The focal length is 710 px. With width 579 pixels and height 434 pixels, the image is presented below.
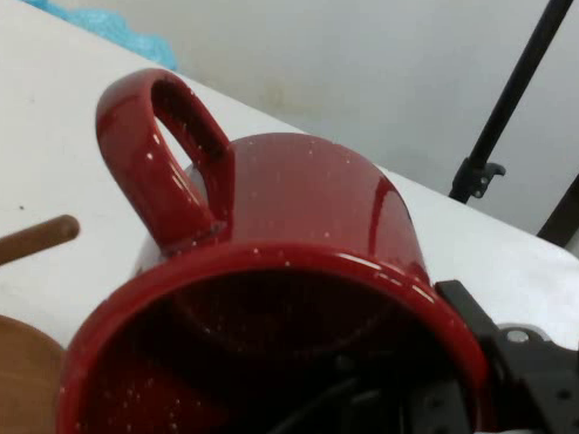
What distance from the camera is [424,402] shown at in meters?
0.119

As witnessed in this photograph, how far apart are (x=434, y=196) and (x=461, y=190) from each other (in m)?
0.189

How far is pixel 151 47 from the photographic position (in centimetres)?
69.1

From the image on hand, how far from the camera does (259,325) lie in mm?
219

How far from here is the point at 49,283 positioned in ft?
1.407

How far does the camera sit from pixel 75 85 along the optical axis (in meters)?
0.556

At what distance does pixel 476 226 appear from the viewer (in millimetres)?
560

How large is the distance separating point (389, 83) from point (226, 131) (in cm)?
47.4

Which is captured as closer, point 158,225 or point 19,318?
point 158,225

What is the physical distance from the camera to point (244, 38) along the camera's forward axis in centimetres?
99.7

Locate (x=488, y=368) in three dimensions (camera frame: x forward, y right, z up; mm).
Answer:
(142, 40, -31)

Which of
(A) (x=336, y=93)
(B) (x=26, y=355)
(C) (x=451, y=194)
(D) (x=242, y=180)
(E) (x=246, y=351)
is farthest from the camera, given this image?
(A) (x=336, y=93)

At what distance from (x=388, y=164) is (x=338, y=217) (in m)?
0.947

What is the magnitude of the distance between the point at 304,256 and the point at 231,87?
959 millimetres

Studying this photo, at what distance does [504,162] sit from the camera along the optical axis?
3.300 ft

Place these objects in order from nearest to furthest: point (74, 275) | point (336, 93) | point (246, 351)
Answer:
point (246, 351)
point (74, 275)
point (336, 93)

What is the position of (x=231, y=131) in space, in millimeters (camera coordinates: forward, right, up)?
(563, -46, 67)

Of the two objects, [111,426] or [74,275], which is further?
[74,275]

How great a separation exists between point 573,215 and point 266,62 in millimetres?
913

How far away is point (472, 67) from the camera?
93.0 cm

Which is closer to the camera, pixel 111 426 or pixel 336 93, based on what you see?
pixel 111 426

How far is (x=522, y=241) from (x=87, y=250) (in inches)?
13.10

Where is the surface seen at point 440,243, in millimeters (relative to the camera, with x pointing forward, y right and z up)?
(536, 115, -20)
